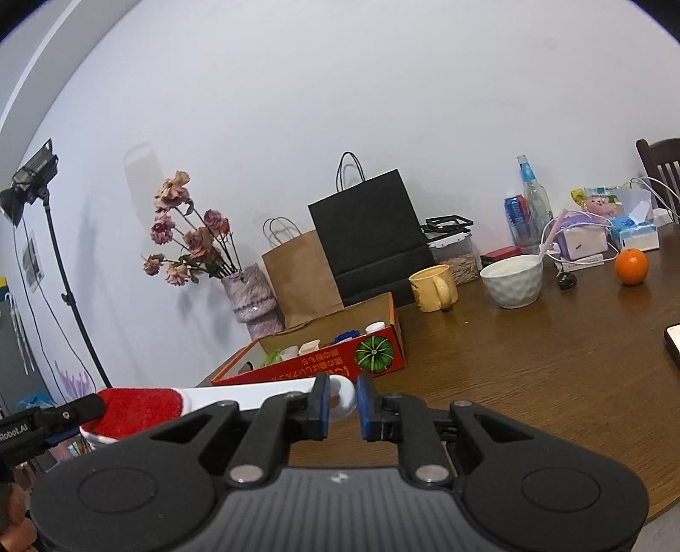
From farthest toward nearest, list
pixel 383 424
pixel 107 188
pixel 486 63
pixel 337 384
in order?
pixel 107 188 → pixel 486 63 → pixel 337 384 → pixel 383 424

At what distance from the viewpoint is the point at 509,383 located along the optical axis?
0.314 m

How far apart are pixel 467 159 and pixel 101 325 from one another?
175.1cm

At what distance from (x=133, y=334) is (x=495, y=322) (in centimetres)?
143.5

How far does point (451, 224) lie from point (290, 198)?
0.471 m

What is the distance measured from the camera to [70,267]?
1252 mm

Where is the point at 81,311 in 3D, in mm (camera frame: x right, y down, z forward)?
(-1437, 25, 1314)

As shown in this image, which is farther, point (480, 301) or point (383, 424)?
point (480, 301)

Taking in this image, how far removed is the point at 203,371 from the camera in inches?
46.66

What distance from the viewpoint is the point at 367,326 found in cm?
67.0

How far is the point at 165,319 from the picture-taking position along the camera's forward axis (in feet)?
3.800

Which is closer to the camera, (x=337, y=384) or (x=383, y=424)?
(x=383, y=424)

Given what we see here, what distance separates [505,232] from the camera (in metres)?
0.792

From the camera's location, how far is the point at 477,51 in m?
0.633

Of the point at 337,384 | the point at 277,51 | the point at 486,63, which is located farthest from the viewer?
the point at 277,51

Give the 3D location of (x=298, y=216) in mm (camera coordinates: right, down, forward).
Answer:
(-128, -267, 913)

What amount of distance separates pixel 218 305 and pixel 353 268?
544 millimetres

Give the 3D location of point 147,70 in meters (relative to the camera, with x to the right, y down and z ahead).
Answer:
(-0.813, -0.991, 0.852)

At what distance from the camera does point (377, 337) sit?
454 mm

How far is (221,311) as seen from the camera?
3.536 feet

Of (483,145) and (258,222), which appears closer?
(483,145)

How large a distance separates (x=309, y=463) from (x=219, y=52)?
1.240 meters

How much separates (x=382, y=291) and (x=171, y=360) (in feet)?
3.190
